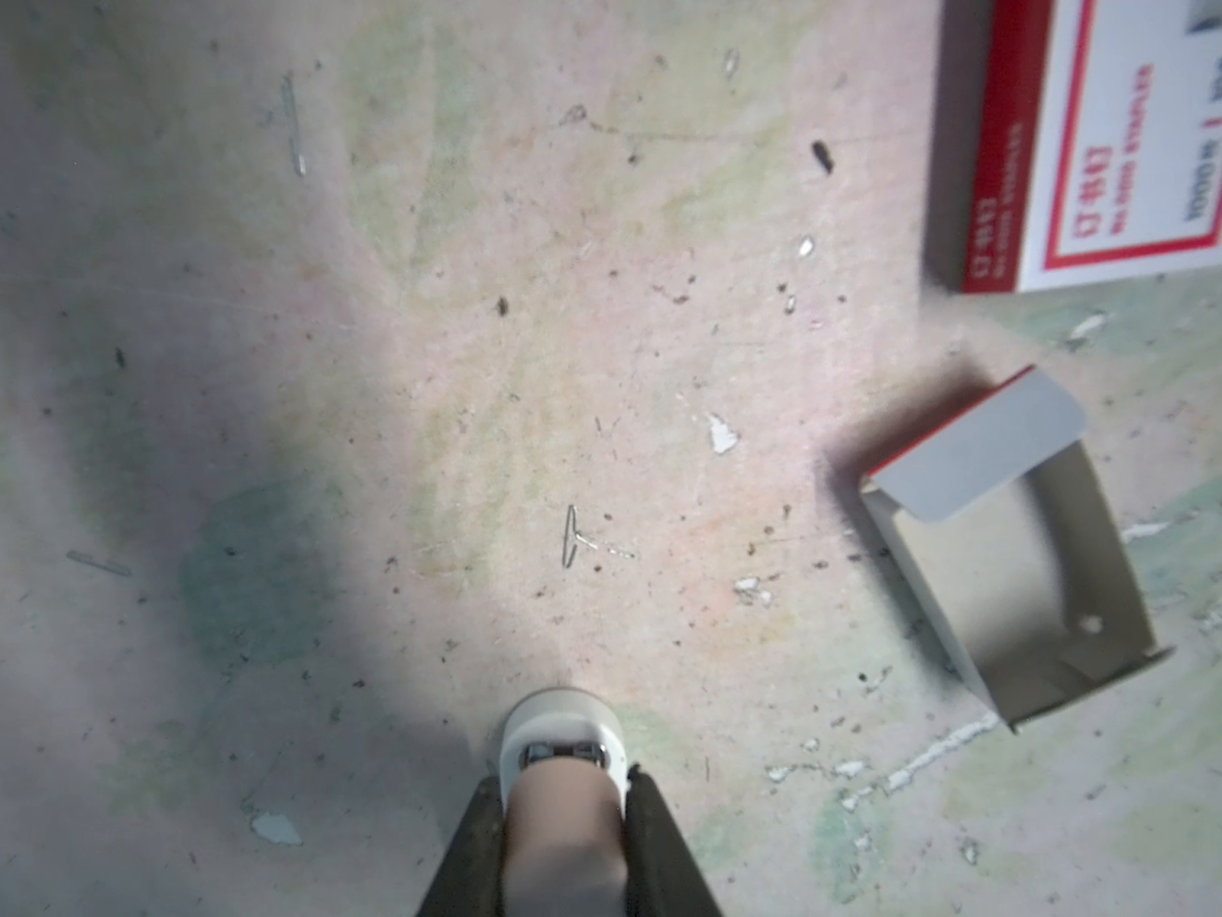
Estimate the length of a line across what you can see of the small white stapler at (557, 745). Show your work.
Real size ≈ 2.7 cm
Edge pixels: (498, 747), (624, 744)
Size in the image = √((624 - 498)² + (747 - 744)²) = 126 px
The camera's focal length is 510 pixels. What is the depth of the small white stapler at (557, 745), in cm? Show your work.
Distance = focal length · real size / size in the image = 510 · 2.7 / 126 = 10.9 cm
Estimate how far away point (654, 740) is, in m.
0.117
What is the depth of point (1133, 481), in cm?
9.7
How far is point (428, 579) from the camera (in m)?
0.105
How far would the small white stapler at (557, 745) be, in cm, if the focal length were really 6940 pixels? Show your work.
Distance = focal length · real size / size in the image = 6940 · 2.7 / 126 = 148.7 cm
